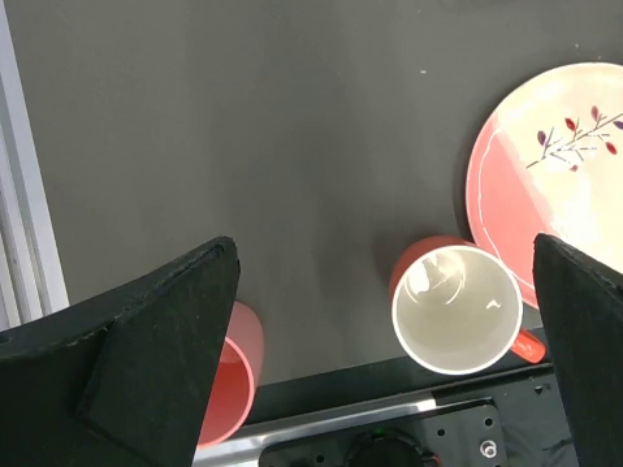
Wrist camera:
Operator: If you use the cup as a reference, is the pink-and-cream twig plate at column 591, row 155 on the left or the right in the photo? Format: JSON
Robot: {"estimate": "right"}
Operator: The pink-and-cream twig plate at column 591, row 155 is the goal: which vertical direction on screen gets the cup there? Format: JSON
Robot: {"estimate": "up"}
